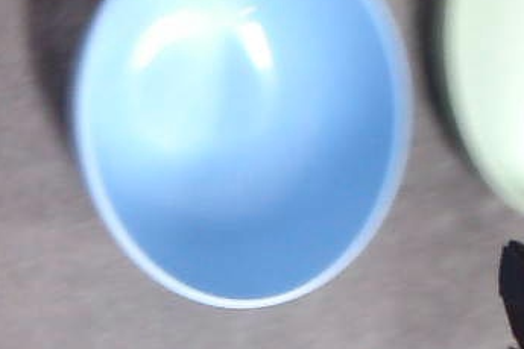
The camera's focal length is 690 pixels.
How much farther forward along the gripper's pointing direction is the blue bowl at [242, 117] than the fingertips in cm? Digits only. 16.9
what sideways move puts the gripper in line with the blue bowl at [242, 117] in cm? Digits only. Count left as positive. +0.4
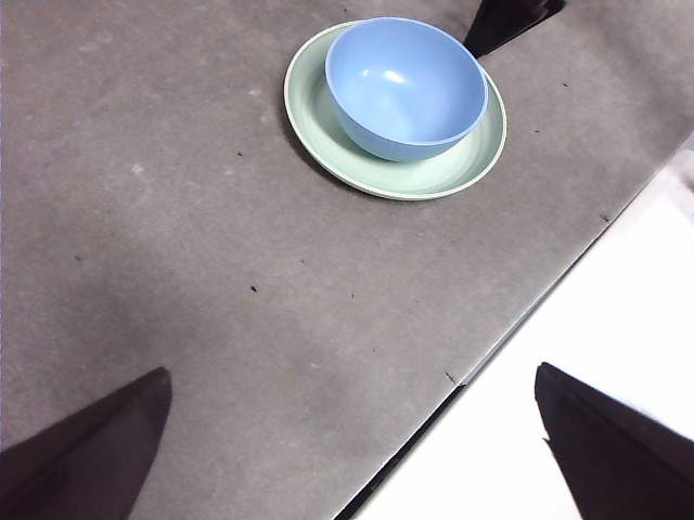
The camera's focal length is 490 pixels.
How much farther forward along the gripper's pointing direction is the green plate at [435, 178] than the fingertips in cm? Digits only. 32.3
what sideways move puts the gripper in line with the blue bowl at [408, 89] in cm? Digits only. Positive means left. -4.9
